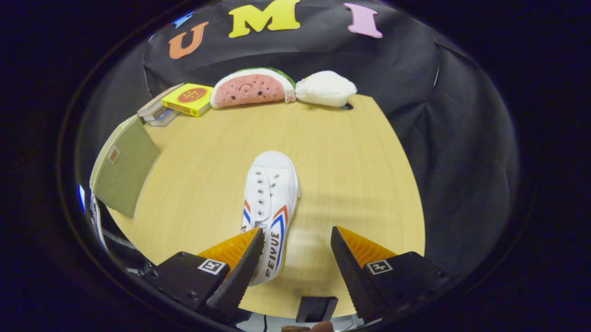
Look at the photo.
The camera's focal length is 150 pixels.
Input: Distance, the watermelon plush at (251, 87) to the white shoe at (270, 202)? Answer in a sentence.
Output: I'd say 41.2 cm.
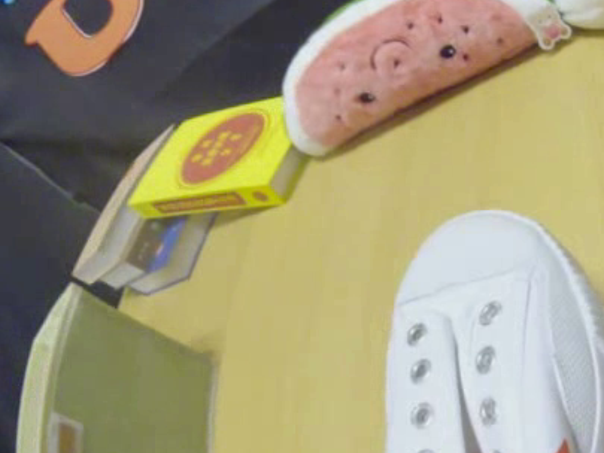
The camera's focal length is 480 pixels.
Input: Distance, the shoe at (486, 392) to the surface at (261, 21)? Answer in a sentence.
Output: I'd say 79.1 cm.
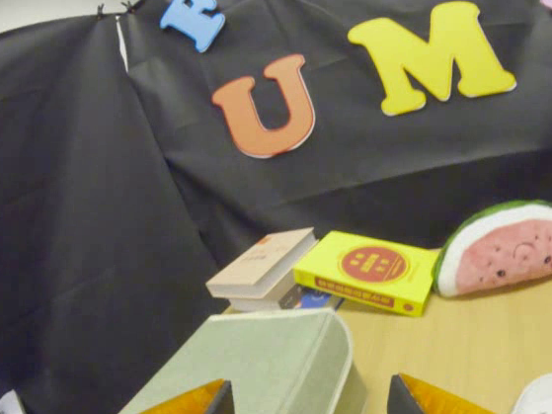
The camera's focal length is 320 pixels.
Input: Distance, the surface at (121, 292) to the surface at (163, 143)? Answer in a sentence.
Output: I'd say 61.5 cm.
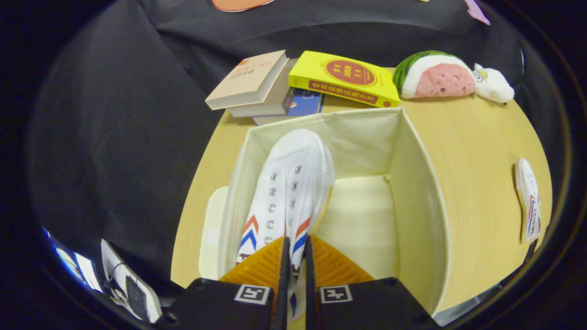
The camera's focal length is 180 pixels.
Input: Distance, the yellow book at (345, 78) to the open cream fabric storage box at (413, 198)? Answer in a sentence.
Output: I'd say 33.6 cm.
